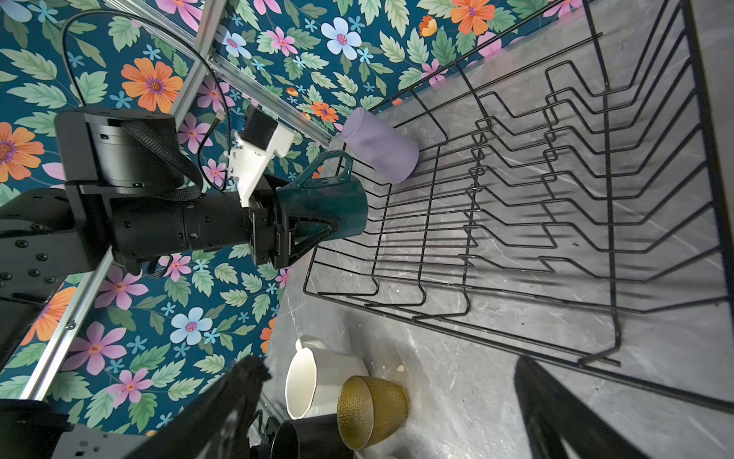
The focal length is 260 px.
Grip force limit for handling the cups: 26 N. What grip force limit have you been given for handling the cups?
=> The grip force limit is 26 N.
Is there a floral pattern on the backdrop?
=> Yes, there is
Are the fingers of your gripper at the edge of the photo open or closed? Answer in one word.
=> Open
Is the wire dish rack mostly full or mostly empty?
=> Mostly empty
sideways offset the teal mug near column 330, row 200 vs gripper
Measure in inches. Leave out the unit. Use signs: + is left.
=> +2.5
